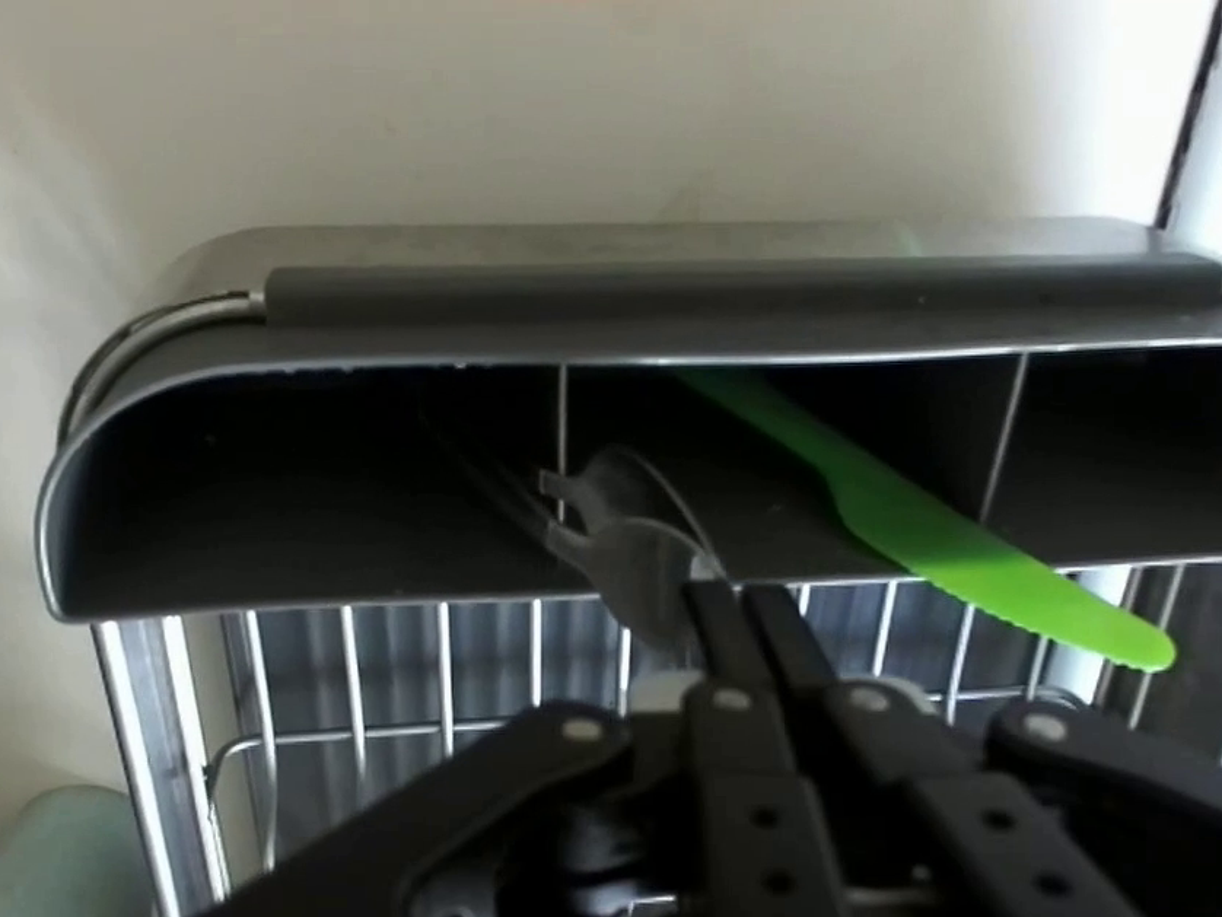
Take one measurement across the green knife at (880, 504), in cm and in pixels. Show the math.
Physical size ≈ 12.5 cm
Edges: (681, 379), (1146, 671)
Size in pixels = √((1146 − 681)² + (671 − 379)²) = 549 px
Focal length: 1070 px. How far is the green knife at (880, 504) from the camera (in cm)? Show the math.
Depth = focal length × physical size / size in pixels = 1070 × 12.5 / 549 = 24.4 cm
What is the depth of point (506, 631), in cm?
35.9
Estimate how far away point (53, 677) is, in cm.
39.9
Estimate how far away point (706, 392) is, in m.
0.27
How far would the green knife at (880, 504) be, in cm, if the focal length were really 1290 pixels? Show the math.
Depth = focal length × physical size / size in pixels = 1290 × 12.5 / 549 = 29.4 cm
